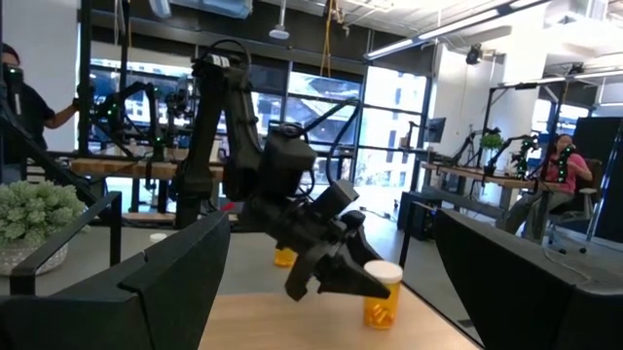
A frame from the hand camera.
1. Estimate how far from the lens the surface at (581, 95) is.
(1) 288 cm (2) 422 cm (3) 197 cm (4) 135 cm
(2) 422 cm
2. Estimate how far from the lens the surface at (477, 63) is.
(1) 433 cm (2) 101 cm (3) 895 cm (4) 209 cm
(1) 433 cm
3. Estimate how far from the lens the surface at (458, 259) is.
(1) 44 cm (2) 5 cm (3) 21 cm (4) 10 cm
(4) 10 cm
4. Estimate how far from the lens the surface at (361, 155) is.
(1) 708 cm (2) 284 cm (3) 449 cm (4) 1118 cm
(3) 449 cm
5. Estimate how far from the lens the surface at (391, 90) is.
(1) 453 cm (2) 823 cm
(1) 453 cm
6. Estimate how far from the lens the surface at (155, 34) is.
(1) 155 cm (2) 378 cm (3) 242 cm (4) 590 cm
(2) 378 cm
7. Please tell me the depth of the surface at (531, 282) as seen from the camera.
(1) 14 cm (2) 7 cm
(2) 7 cm
